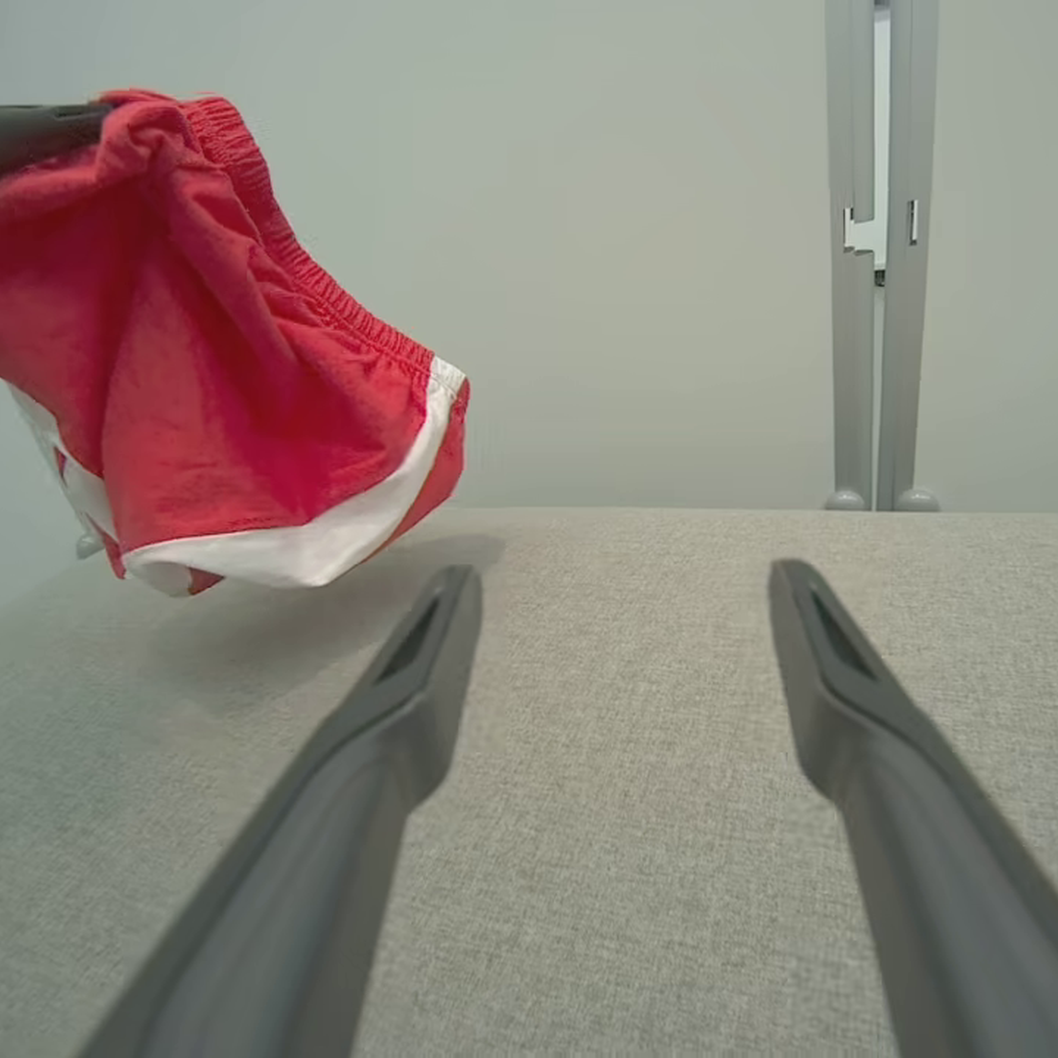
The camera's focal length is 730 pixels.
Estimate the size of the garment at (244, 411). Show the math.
True span ≈ 20.4 cm
Opposite edges: (64, 158), (354, 565)
Apparent span = sqrt((354 - 64)^2 + (565 - 158)^2) = 500 px
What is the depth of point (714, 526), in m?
0.44
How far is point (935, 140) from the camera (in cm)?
57.1
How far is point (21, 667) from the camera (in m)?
0.42
